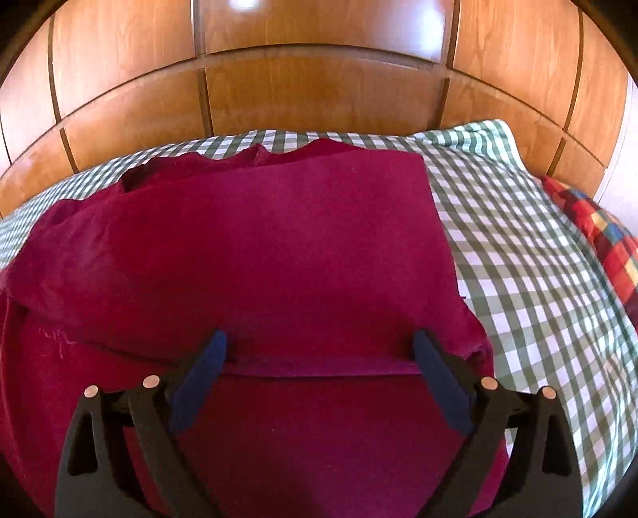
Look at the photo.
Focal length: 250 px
How far back from the lens is the spot at <379, 199>?

151 mm

Checking: how far is the spot at <480, 168> from my camera right now?

287 mm

What's the range from the camera to the spot at <381, 213>?

145 mm

